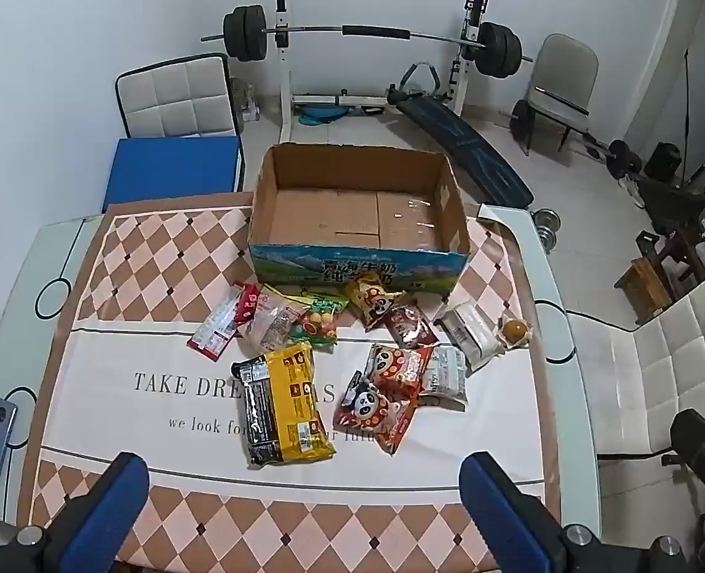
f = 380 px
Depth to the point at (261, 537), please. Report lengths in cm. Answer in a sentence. The camera sees the point at (261, 537) at a depth of 40.3 centimeters.
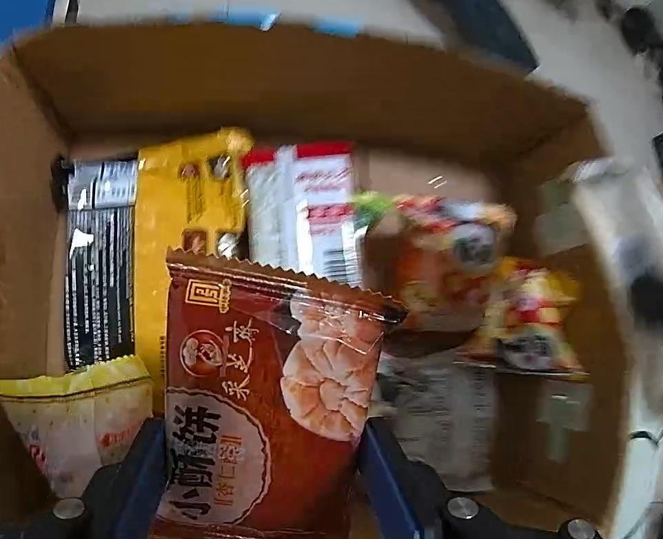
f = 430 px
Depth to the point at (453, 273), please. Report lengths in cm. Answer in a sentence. The camera sees the point at (453, 273) at a depth of 23.3 centimeters.
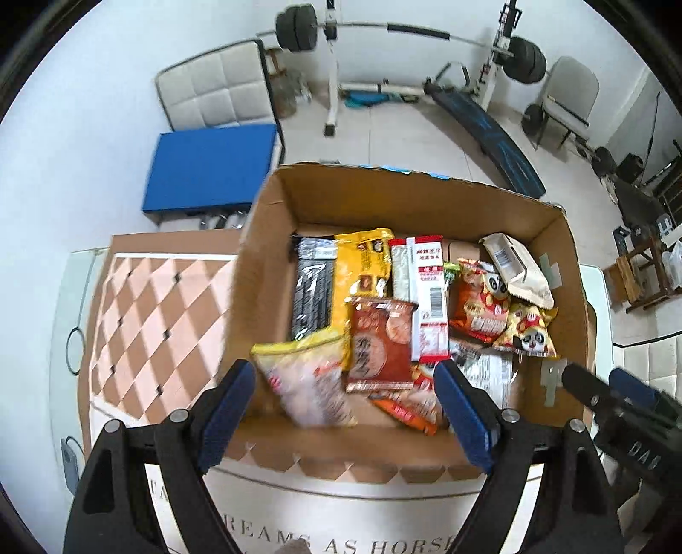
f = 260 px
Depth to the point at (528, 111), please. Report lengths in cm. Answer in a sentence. The camera sees the point at (528, 111) at a depth of 130.7 centimeters.
